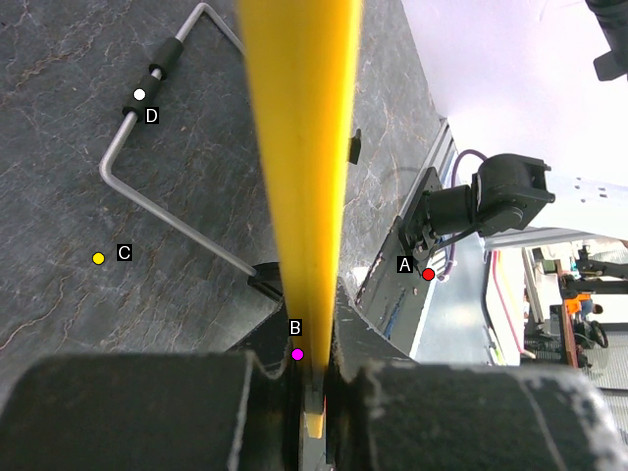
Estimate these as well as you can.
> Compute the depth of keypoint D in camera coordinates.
about 20.2 cm
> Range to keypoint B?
about 7.8 cm
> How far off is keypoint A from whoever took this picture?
about 52.4 cm
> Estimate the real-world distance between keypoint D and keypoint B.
about 18.3 cm
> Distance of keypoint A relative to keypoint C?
about 43.1 cm
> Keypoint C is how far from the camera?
about 17.4 cm
